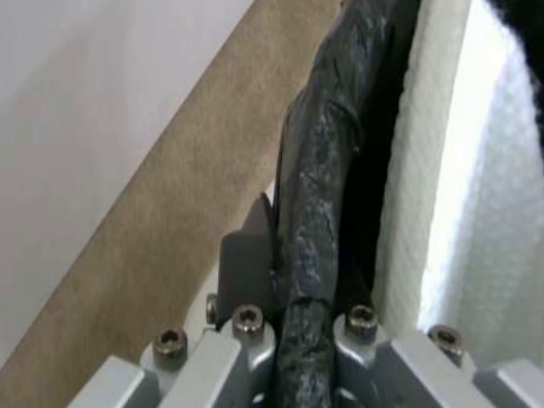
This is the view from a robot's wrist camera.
The camera is separated from point (144, 260) by 20 inches.
The camera sees point (334, 107) at a depth of 5 inches.
Of point (233, 208) and point (6, 230), the lower depth value goes to point (6, 230).
A string stretched from point (211, 246) to point (109, 259) would measure 5 inches.
The estimated depth of point (109, 259) from the camera is 19 inches.
In the real scene, point (223, 106) and point (233, 208) are separated by 5 inches, point to point.
The z-distance from the camera to point (223, 106) is 24 inches.
Going straight from point (6, 230) to point (144, 260) covers 7 inches.
